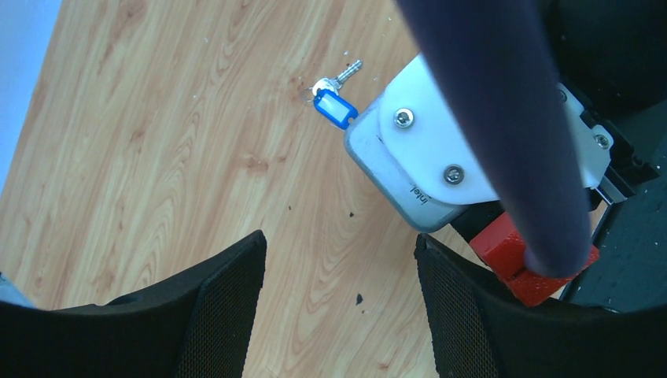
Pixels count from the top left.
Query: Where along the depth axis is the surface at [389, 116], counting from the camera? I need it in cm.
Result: 9.3 centimeters
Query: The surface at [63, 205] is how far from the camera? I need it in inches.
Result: 18.2 inches
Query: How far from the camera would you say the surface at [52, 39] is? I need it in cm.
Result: 49.2 centimeters
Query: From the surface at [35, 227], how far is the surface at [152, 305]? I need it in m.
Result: 0.581 meters
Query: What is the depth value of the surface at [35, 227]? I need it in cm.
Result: 48.4 centimeters
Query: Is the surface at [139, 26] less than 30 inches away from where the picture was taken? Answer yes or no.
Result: Yes
